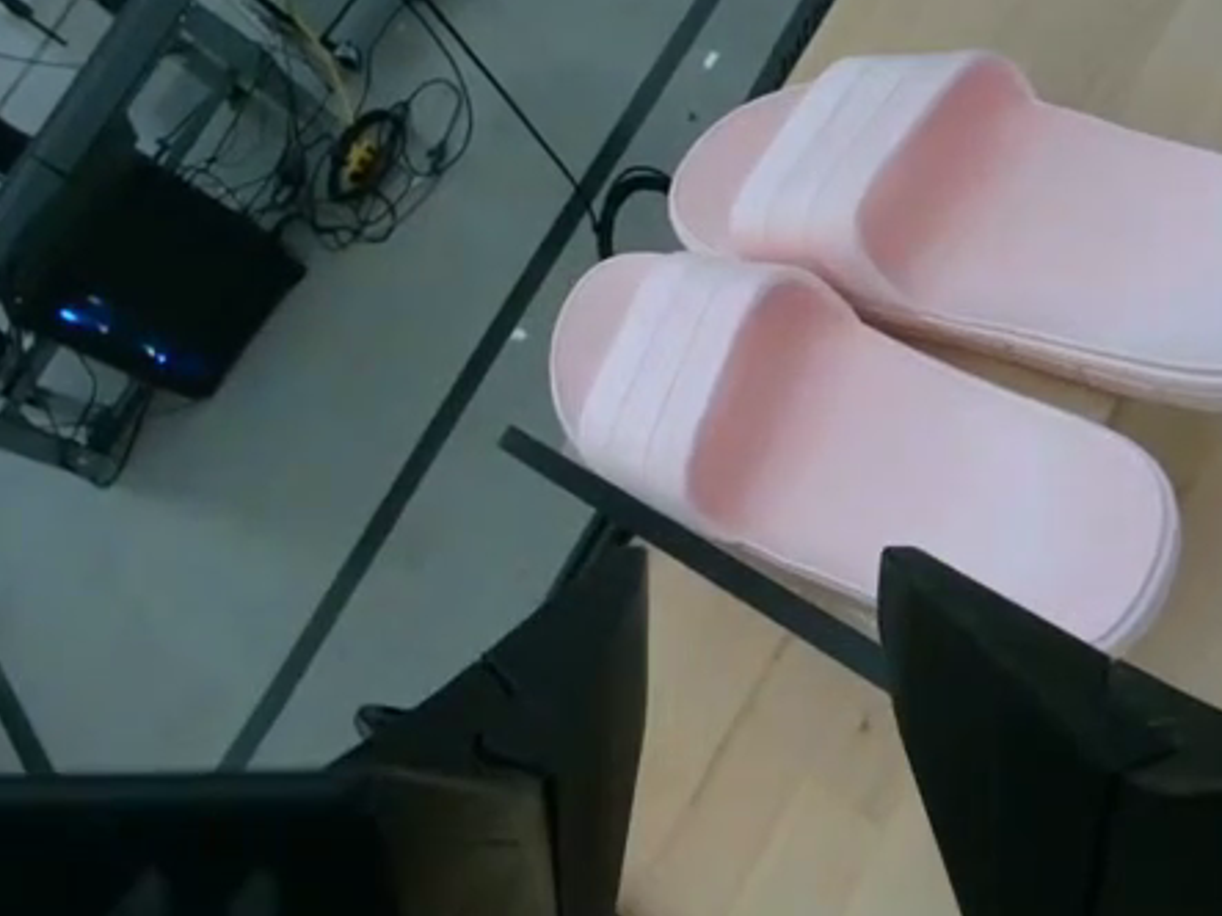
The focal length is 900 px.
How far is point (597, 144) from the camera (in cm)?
200.7
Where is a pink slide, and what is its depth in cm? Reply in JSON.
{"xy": [1159, 266], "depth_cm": 26.7}
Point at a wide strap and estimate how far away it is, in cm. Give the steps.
Pixel: (870, 100)
Edges: (804, 267), (936, 57)
Size in pixels = sqrt((936 - 804)^2 + (267 - 57)^2) = 248 px
True size ≈ 8.4 cm
Distance from the camera = focal length * true size / size in pixels = 900 * 8.4 / 248 = 30.5 cm
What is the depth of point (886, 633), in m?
0.102
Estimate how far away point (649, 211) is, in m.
1.700
